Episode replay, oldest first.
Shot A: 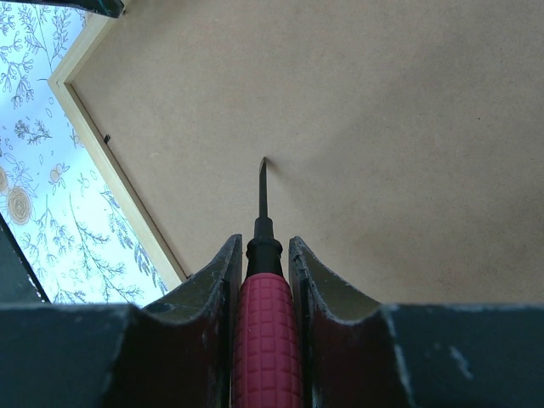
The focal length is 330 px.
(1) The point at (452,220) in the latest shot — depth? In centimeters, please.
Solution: 18.0
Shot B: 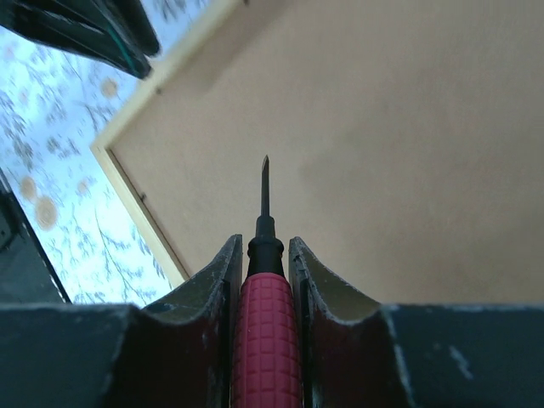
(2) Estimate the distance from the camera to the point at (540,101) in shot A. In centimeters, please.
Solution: 16.0
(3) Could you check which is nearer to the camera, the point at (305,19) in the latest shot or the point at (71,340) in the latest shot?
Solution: point at (71,340) in the latest shot
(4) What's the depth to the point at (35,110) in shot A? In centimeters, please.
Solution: 31.4
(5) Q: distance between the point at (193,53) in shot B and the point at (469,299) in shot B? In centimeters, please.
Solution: 27.9
